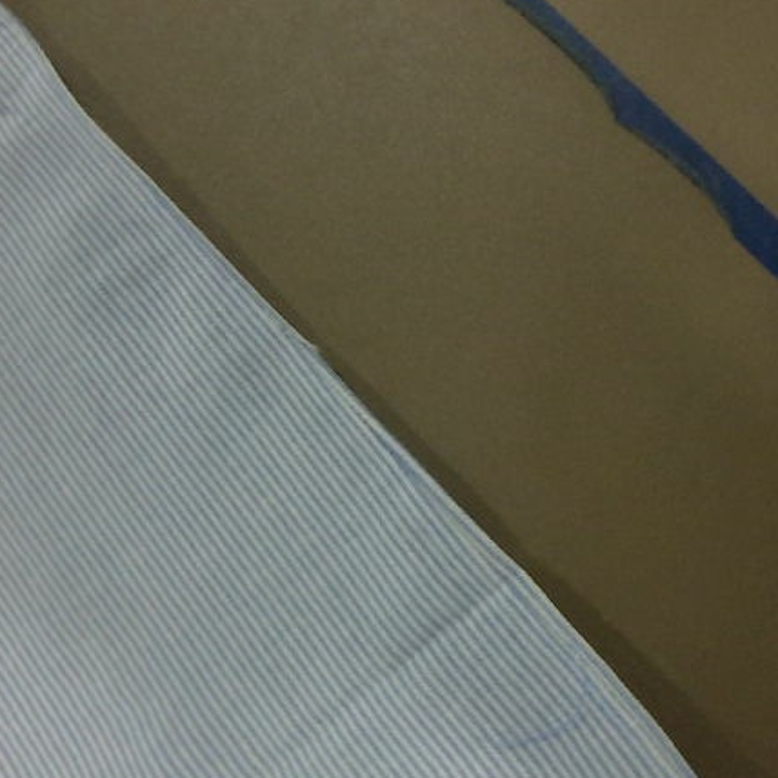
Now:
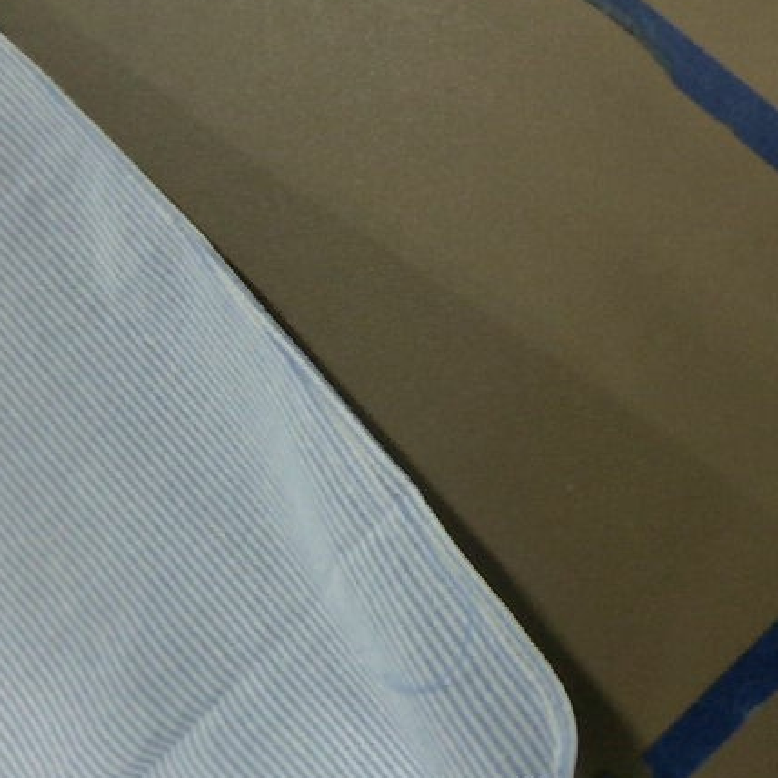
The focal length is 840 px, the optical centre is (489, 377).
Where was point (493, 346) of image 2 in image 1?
[541, 471]
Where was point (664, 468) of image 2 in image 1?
[701, 608]
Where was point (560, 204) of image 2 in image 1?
[617, 341]
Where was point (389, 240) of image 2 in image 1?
[448, 359]
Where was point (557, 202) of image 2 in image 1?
[613, 338]
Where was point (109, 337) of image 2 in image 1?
[168, 426]
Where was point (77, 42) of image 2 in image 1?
[162, 140]
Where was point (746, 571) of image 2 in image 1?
[775, 719]
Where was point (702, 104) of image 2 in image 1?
[760, 258]
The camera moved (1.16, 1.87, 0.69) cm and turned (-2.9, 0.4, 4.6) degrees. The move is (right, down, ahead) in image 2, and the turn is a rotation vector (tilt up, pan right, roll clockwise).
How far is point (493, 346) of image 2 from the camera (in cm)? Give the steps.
In image 1: (541, 471)
Lens distortion: small
With the camera's turn undone = (541, 471) rotated by (2.9, -0.4, -4.6) degrees = (541, 424)
Parallax in y = 424 - 346 = 78 px
Pixels from centre = 424 - 377 = 47 px
Depth = (focal length * move down - pixels from centre * move ahead) / parallax = (840 * 1.87 - 47 * 0.69) / 78 = (1570.8 - 32.43) / 78 = 1538.37 / 78 = 19.7 cm
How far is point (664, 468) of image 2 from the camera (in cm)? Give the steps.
In image 1: (701, 608)
Lens distortion: small
With the camera's turn undone = (701, 608) rotated by (2.9, -0.4, -4.6) degrees = (708, 545)
Parallax in y = 545 - 468 = 77 px
Pixels from centre = 545 - 377 = 168 px
Depth = (focal length * move down - pixels from centre * move ahead) / parallax = (840 * 1.87 - 168 * 0.69) / 77 = (1570.8 - 115.92) / 77 = 1454.88 / 77 = 18.9 cm
